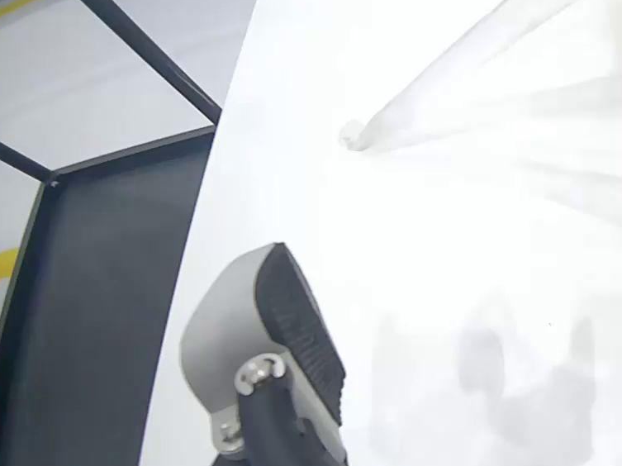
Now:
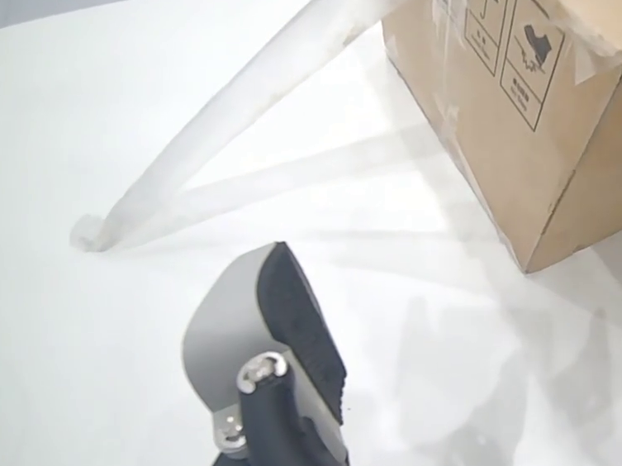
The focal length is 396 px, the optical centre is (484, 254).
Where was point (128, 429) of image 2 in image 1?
[364, 293]
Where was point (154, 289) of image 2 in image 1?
[395, 189]
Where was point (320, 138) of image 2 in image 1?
[547, 75]
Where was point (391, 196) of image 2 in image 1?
[610, 140]
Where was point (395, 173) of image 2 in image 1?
[616, 118]
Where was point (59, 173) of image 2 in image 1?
[333, 84]
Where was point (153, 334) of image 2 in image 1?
[390, 224]
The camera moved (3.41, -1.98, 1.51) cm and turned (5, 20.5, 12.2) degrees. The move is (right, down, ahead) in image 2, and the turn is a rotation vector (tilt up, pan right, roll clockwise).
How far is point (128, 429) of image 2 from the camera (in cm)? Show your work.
Same point in image 1: (364, 293)
Lens distortion: too large to triangulate
Depth ≈ 19.2 cm
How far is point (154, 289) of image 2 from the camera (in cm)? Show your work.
Same point in image 1: (395, 189)
Lens distortion: too large to triangulate
Depth ≈ 22.6 cm
